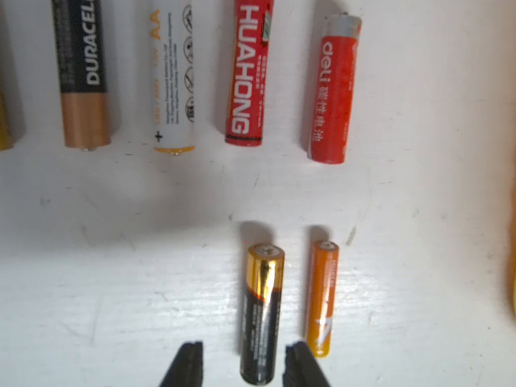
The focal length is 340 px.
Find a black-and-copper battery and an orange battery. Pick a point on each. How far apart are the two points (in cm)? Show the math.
Black-and-copper battery: pixel (266, 258), depth ≈ 12.3 cm
Orange battery: pixel (324, 249), depth ≈ 13.0 cm
Difference in the image plane ≈ 2.2 cm
Depth difference = 13.0 - 12.3 = 0.7 cm
Straight-line distance = √(difference in the image plane² + depth difference²) = √(2.2² + 0.7²) = 2.3 cm
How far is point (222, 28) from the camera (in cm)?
11.8
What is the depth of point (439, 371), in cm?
15.9
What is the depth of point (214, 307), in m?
0.135
